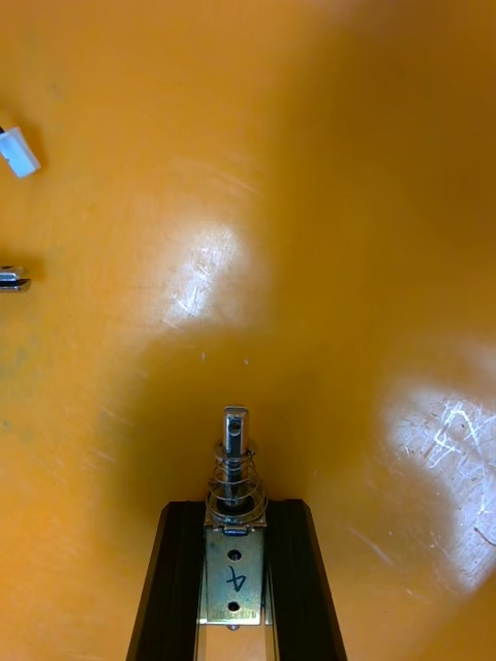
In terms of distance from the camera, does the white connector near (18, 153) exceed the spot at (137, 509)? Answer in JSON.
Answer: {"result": false}
